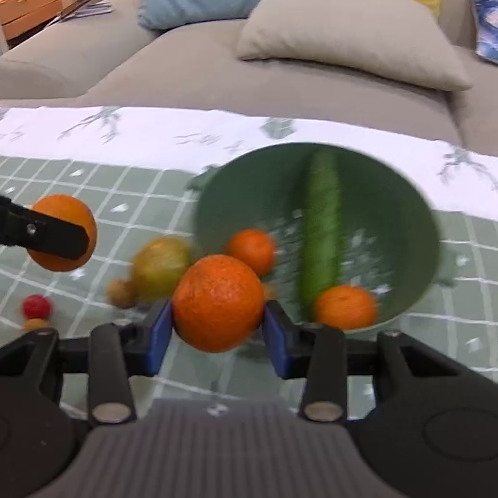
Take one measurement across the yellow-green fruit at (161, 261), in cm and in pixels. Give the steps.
True size ≈ 6.3 cm
Endpoints: (138, 301), (177, 236)
Size in the image = √((177 − 138)² + (301 − 236)²) = 76 px
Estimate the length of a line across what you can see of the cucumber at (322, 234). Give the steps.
True size ≈ 3.3 cm
Endpoints: (301, 233), (340, 235)
Size in the image = √((340 − 301)² + (235 − 233)²) = 39 px
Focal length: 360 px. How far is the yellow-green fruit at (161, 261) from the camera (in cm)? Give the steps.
Depth = focal length × true size / size in the image = 360 × 6.3 / 76 = 29.8 cm
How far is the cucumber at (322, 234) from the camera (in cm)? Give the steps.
Depth = focal length × true size / size in the image = 360 × 3.3 / 39 = 30.5 cm
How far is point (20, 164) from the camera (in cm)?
50.6
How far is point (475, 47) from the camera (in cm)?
81.6
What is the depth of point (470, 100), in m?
0.558
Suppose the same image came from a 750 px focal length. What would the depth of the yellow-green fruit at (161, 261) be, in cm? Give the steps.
Depth = focal length × true size / size in the image = 750 × 6.3 / 76 = 62.2 cm
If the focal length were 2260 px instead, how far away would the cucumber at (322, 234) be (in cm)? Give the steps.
Depth = focal length × true size / size in the image = 2260 × 3.3 / 39 = 191.2 cm
